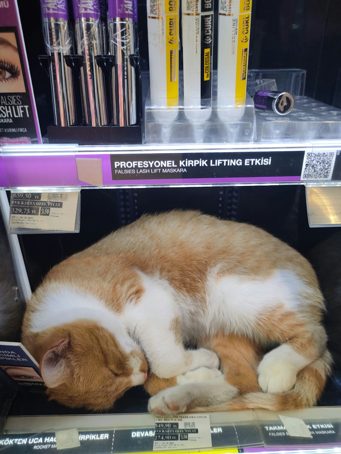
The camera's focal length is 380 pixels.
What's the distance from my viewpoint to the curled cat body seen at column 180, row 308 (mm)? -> 373 millimetres or so.
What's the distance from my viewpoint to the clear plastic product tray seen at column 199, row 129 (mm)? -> 279 millimetres or so.
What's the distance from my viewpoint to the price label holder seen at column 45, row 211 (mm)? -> 296 millimetres or so.
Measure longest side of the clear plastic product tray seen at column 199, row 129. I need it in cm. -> Probably 8.1 centimetres.
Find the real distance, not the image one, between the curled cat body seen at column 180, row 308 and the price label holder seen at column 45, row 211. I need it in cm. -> Roughly 16.3 centimetres in a straight line.
